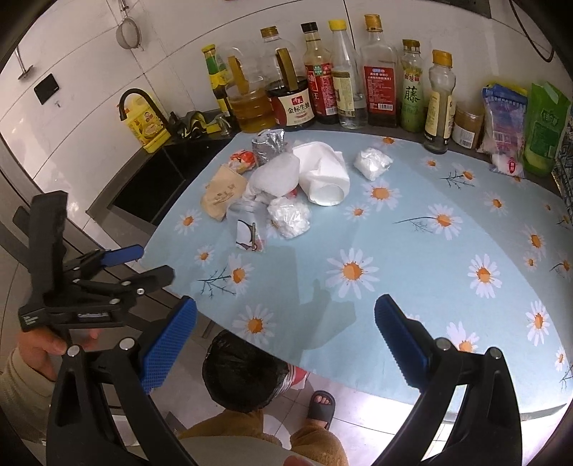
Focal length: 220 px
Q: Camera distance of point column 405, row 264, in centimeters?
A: 23.6cm.
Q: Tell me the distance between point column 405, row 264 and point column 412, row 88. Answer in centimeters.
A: 33.7cm.
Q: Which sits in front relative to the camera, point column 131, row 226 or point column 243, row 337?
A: Point column 243, row 337.
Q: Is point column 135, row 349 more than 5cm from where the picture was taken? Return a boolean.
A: True
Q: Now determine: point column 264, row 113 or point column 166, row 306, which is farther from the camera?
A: Point column 166, row 306.
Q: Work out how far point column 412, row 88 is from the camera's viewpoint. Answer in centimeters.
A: 29.2cm.
